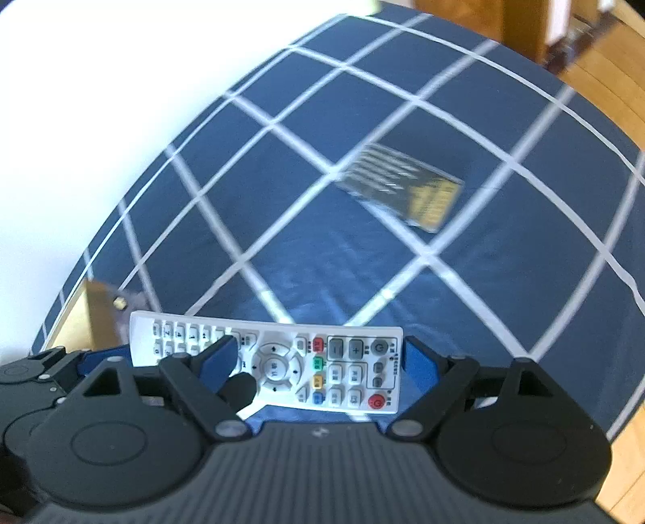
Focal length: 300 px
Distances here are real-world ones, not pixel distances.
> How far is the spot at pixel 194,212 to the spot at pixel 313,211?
196 mm
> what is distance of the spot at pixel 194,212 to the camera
415 mm
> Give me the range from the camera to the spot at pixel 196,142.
467 mm
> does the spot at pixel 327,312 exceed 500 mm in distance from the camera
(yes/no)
no
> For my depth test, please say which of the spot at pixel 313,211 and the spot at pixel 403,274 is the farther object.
the spot at pixel 313,211
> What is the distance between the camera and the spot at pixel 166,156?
493 mm
